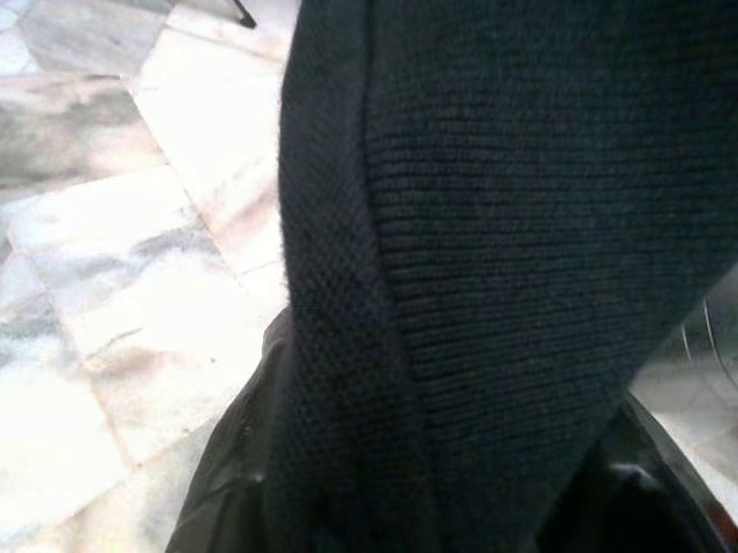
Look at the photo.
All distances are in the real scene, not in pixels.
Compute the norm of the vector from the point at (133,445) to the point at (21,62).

33.7 inches or so.

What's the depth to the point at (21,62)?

Roughly 38.9 inches.

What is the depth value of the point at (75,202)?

The camera is 33.7 inches from the point at (75,202).

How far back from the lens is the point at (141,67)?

Somewhere near 40.6 inches.

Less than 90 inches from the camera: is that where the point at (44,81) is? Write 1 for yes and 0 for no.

1

